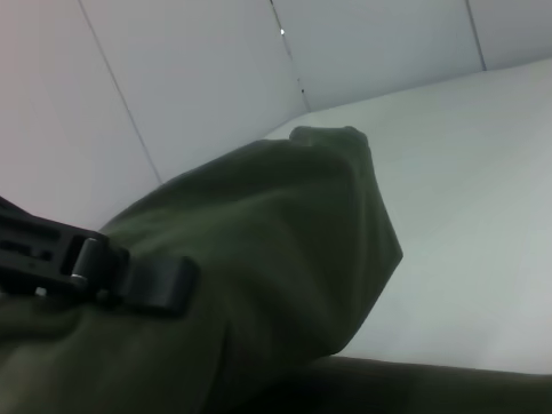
Input: Find the depth of pixel column 396, row 225. Measure in m. Digits only.
Output: 0.611
Input: Pixel column 134, row 54 is how far from the camera in m? Digits only.
Output: 1.113
Input: How far off is pixel column 535, row 178 from whoever took this picture in m? Digits only.
Output: 0.593
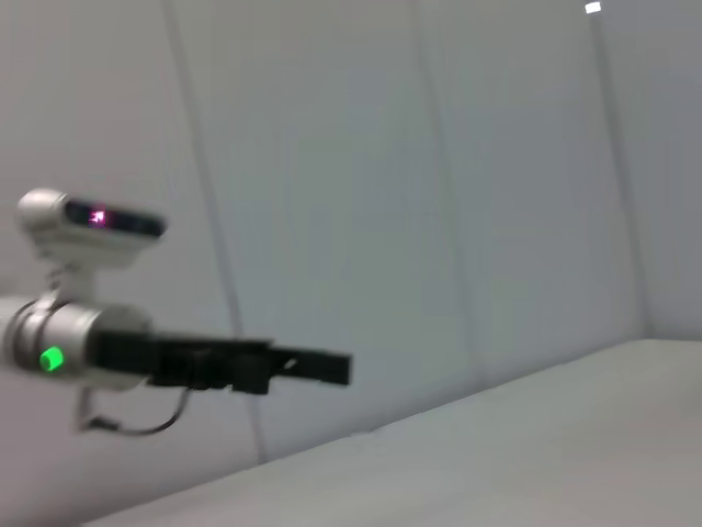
Input: Find the depth of pixel column 409, row 167. Measure in m. Digits only.
Output: 1.034
Input: Pixel column 193, row 225 is how far from the camera in m? Digits only.
Output: 0.874
Input: How far off is pixel column 294, row 179 from whoever took this picture in m? Digits only.
Output: 0.943
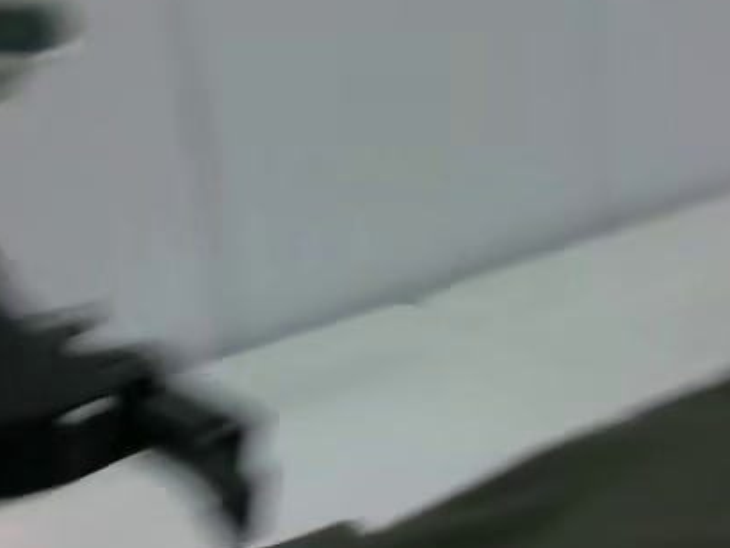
Input: Find the depth of pixel column 353, row 166. Measure in m. Digits only.
Output: 0.938
Input: Pixel column 157, row 251 is how far from the camera in m? Digits only.
Output: 0.879
Input: How far off is pixel column 392, row 271 from whoever took this picture in m? Digits only.
Output: 0.982
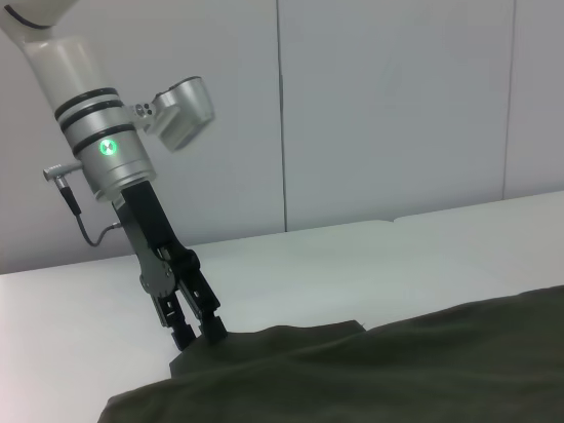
Input: Find the depth of pixel column 518, row 63. Measure in m. Digits only.
Output: 1.001
Input: Pixel column 482, row 114 is how far from the camera in m? Digits only.
Output: 1.008
Input: How far off is pixel column 213, row 123 from whoever took this picture in m? Digits only.
Output: 0.873
